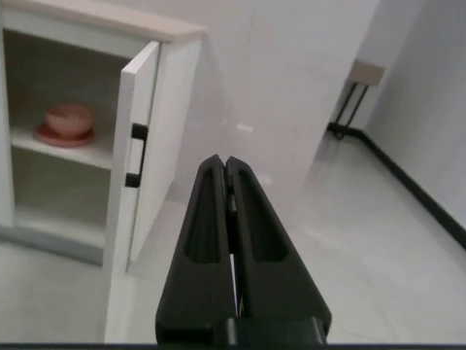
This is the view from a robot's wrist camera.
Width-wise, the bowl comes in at 139 mm.
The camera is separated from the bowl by 1017 mm.
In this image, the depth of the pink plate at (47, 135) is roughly 951 mm.
